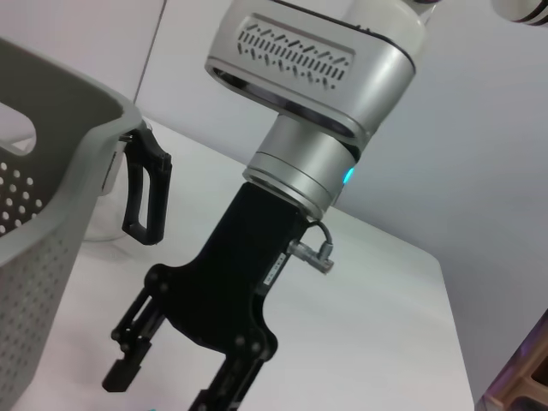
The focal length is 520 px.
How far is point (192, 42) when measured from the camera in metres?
0.866

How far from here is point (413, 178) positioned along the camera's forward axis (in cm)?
89.2

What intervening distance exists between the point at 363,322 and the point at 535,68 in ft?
1.641

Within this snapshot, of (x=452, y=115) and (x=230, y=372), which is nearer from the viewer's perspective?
(x=230, y=372)

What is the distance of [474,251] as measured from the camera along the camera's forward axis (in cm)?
92.1

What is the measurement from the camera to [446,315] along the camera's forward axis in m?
0.712

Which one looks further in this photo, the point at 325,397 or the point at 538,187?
the point at 538,187

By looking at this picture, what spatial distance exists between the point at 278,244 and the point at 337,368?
0.256 meters

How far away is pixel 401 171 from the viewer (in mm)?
891

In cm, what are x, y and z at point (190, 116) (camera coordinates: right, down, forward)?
(-13.7, -16.2, 91.5)

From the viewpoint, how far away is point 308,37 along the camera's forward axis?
0.877ft

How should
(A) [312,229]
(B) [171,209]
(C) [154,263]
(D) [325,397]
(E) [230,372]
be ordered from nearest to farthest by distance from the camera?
(E) [230,372] → (D) [325,397] → (C) [154,263] → (B) [171,209] → (A) [312,229]

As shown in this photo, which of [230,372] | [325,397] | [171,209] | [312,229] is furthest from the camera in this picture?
[312,229]

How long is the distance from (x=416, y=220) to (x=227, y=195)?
1.183 feet

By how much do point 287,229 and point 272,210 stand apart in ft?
0.044

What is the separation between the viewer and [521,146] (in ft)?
2.776

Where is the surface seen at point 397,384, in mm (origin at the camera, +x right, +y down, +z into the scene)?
(126, 173, 515)

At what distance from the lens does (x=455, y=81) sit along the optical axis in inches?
32.47

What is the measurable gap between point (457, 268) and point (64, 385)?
752 mm

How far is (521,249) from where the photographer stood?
90.5 cm

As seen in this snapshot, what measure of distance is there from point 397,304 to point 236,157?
15.78 inches

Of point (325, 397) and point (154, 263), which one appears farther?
point (154, 263)

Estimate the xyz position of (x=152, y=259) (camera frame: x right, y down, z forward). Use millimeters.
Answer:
(-118, 51, 534)
